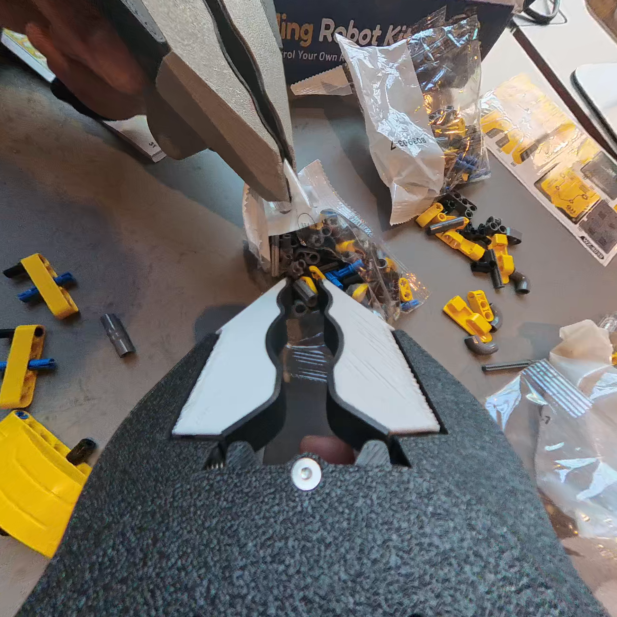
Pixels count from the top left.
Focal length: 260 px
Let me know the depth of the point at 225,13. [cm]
9.6 cm
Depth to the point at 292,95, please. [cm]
21.4 cm
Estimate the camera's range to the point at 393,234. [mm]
193 mm
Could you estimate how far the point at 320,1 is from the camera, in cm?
17.0 cm
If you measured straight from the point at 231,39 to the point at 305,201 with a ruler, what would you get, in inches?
2.6 in
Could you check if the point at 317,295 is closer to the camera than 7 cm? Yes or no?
no
